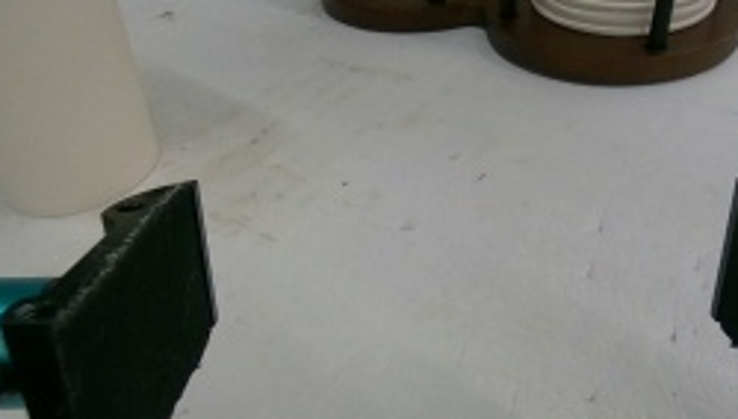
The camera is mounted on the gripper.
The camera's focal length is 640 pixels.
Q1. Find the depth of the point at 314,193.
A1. Roughly 0.213m

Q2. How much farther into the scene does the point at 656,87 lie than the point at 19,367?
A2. Roughly 0.172m

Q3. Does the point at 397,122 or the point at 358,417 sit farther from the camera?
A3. The point at 397,122

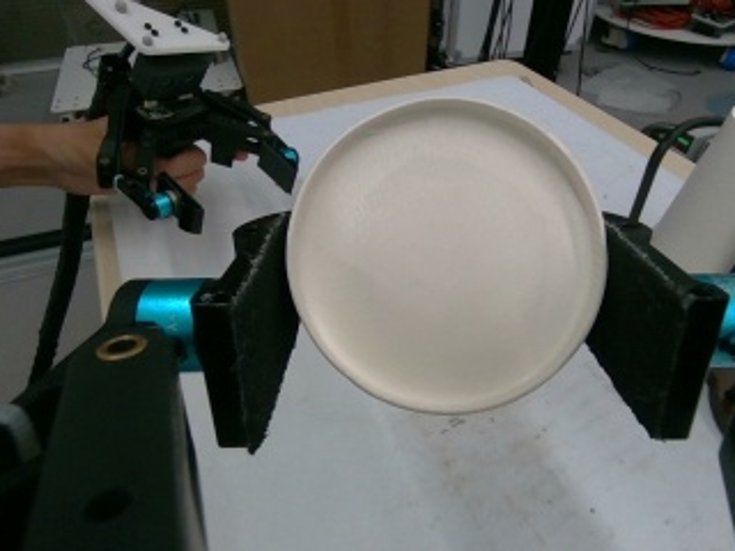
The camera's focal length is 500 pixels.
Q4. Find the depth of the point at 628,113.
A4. Roughly 2.085m

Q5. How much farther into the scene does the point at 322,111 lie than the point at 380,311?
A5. Roughly 0.489m

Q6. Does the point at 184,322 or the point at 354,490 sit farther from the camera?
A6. The point at 354,490

